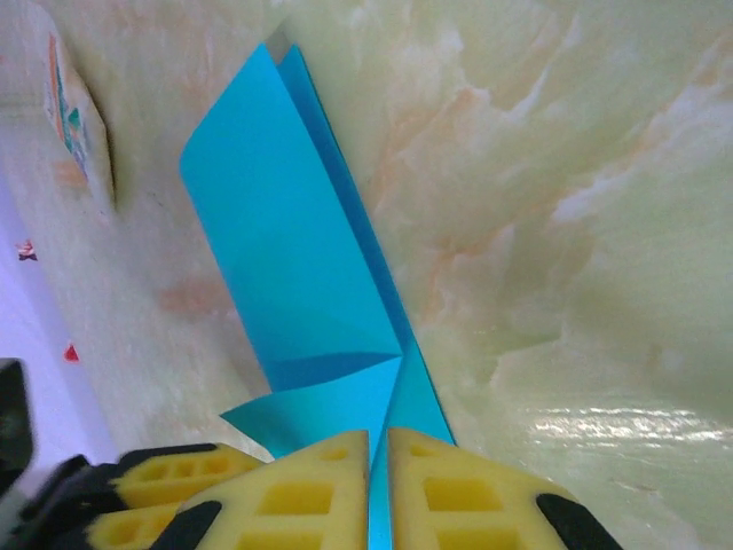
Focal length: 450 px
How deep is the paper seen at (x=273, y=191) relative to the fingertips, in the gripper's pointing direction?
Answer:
roughly 9.1 cm
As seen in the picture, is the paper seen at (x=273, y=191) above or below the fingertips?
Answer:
above
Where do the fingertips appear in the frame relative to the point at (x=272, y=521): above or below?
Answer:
above
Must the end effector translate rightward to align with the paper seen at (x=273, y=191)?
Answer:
no
